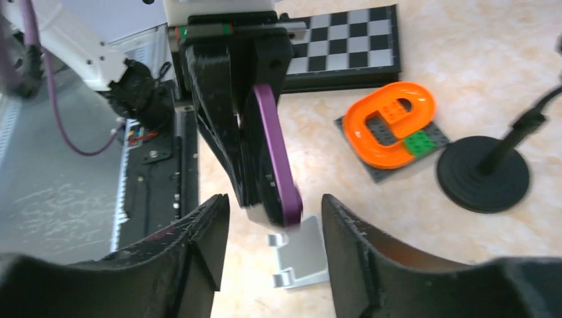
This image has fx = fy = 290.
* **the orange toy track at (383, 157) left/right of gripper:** right
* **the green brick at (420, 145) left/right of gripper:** right
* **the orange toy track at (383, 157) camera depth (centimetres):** 42.5
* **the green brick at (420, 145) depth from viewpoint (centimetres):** 41.1
